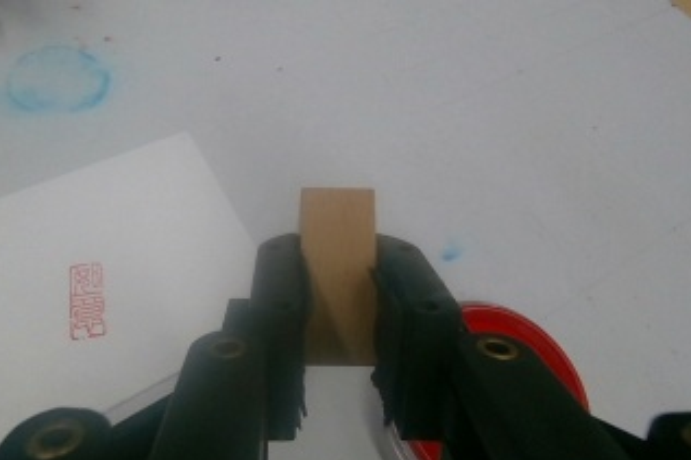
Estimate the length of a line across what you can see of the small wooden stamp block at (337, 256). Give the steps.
Real size ≈ 3.6 cm
Opposite edges: (337, 188), (337, 365)
Apparent size = 365 - 188 = 177 px
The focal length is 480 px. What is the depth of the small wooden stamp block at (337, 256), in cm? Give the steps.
Depth = focal length × real size / apparent size = 480 × 3.6 / 177 = 9.8 cm
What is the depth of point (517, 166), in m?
0.246
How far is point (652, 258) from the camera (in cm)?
23.3
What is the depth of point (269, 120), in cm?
23.8
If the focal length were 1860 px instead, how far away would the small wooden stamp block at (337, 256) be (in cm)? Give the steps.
Depth = focal length × real size / apparent size = 1860 × 3.6 / 177 = 37.8 cm
